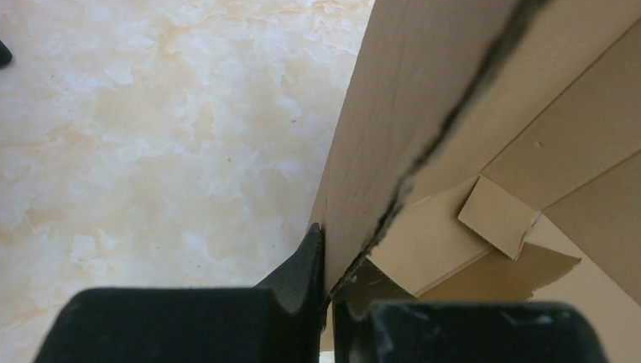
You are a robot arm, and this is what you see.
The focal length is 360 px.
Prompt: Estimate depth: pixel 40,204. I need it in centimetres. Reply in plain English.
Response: Its depth is about 22.8 centimetres.

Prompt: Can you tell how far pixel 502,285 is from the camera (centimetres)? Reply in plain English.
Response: I'd estimate 27.5 centimetres.

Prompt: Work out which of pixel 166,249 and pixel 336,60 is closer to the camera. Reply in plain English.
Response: Closer: pixel 166,249

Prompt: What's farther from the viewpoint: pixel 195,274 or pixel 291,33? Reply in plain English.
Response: It would be pixel 291,33.

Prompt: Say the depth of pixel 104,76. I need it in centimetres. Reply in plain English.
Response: Somewhere near 27.2 centimetres.

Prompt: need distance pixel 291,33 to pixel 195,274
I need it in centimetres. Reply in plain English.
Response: I'd say 23.0 centimetres.

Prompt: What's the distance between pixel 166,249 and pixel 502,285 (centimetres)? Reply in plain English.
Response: The distance is about 24.7 centimetres.

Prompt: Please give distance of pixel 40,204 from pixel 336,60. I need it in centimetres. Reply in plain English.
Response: My estimate is 25.6 centimetres.

